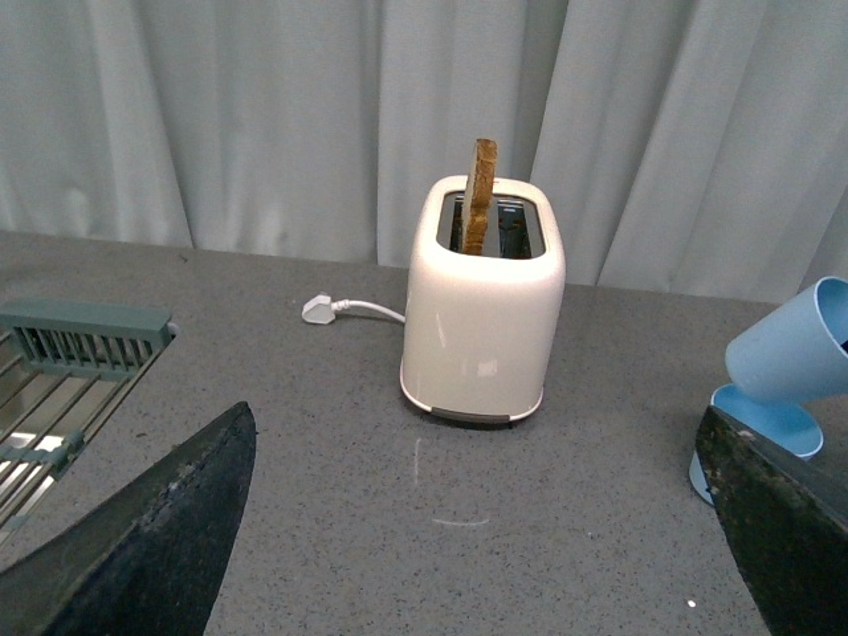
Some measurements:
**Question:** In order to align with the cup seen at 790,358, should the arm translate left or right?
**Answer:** Right.

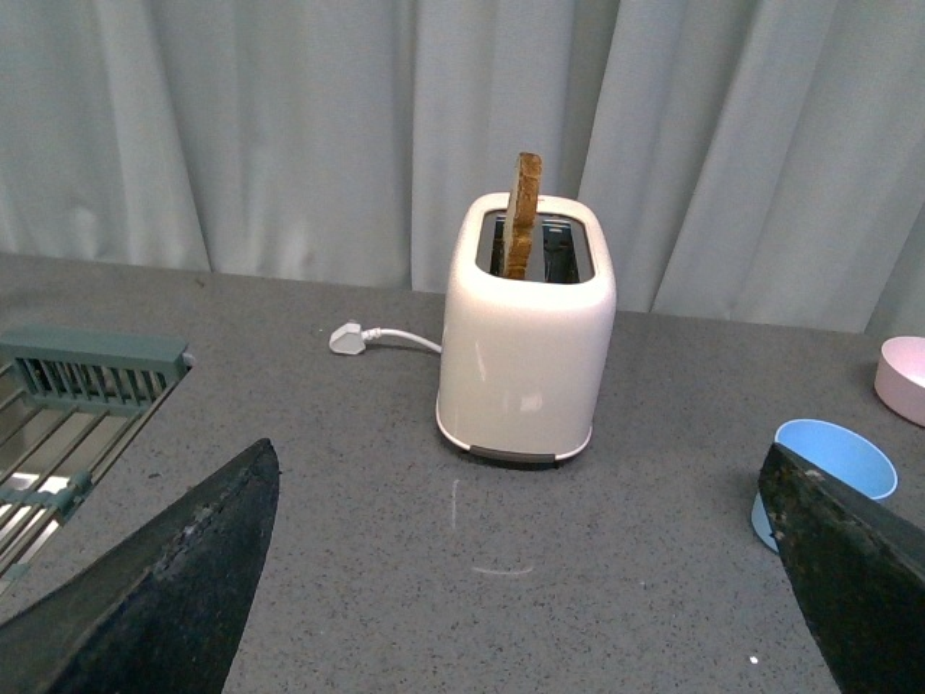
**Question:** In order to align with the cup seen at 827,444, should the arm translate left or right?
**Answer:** Right.

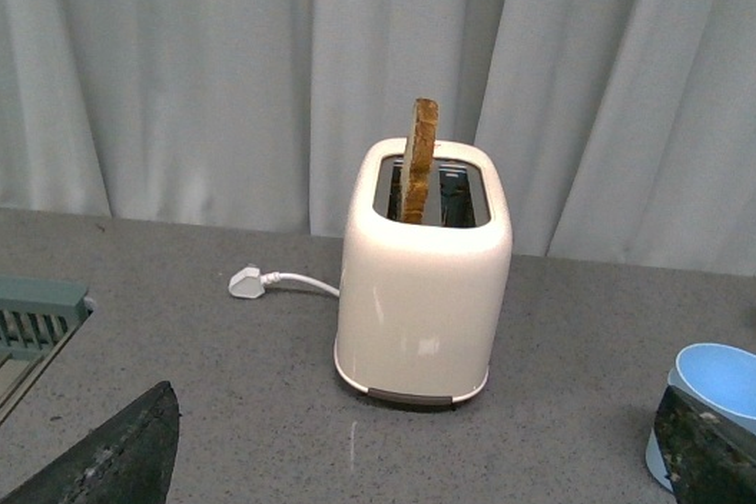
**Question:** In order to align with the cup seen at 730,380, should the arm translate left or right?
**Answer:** Right.

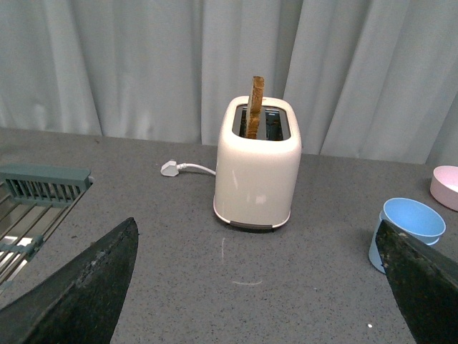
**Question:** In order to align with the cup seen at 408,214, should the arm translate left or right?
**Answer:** Right.

